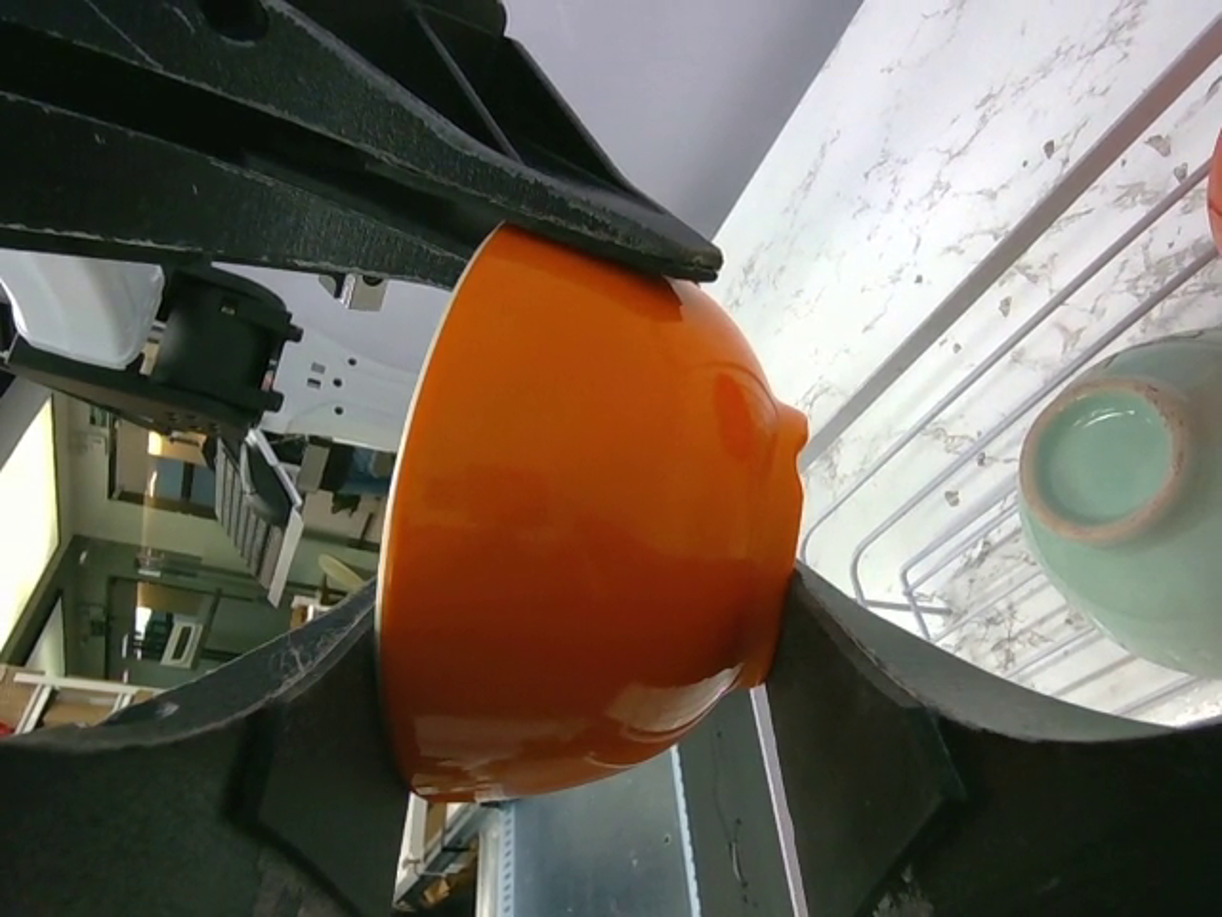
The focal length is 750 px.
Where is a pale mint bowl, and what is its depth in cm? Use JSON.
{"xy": [1121, 457], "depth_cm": 22.6}
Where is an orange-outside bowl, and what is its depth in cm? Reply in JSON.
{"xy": [592, 520], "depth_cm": 10.5}
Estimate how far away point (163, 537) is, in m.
4.997
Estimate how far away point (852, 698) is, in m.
0.090
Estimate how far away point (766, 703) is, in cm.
48.4
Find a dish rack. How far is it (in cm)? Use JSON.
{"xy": [974, 593], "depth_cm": 36.2}
